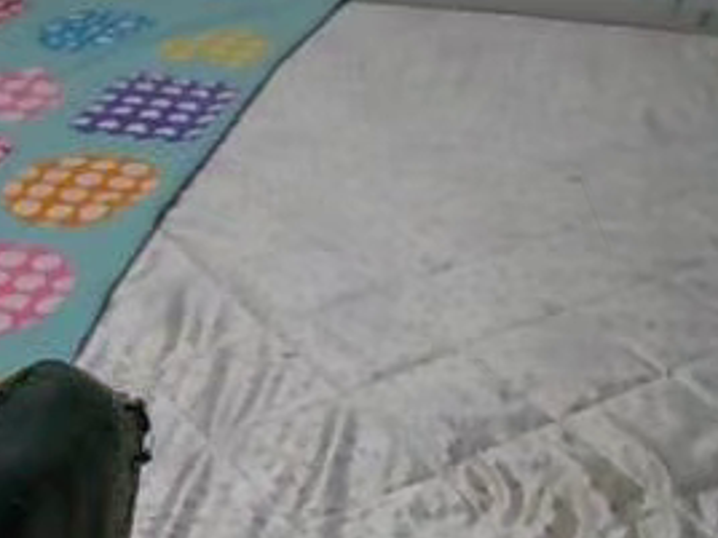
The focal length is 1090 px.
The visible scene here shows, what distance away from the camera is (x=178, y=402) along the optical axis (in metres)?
0.690

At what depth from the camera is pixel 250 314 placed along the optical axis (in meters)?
0.776

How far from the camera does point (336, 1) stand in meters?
1.342

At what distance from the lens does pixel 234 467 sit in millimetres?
636

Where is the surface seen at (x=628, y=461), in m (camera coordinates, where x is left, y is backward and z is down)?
(-0.160, -0.638, 0.115)

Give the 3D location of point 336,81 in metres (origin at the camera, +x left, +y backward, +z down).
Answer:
(0.022, -1.150, -0.189)

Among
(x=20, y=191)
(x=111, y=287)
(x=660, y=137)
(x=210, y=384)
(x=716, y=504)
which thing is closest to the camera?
(x=716, y=504)

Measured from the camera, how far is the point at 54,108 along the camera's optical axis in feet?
3.489

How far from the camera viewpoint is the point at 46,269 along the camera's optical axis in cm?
82.8

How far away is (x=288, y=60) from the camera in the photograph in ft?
3.937

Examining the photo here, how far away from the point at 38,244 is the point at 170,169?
0.151m

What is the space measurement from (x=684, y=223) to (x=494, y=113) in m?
0.255

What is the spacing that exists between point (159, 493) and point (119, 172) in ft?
1.341

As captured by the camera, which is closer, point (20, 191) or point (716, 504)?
point (716, 504)

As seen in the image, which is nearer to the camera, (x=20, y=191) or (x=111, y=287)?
(x=111, y=287)

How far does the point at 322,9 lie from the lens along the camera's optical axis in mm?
1313

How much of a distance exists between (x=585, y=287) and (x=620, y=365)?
0.099 metres

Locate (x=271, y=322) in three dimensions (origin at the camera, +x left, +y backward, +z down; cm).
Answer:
(6.0, -76.9, 3.9)

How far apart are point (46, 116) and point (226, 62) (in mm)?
209

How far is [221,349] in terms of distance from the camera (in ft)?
2.427

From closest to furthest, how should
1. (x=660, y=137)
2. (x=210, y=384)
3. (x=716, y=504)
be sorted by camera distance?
(x=716, y=504) → (x=210, y=384) → (x=660, y=137)

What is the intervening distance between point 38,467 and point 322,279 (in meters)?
0.742

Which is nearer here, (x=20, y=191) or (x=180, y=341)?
(x=180, y=341)
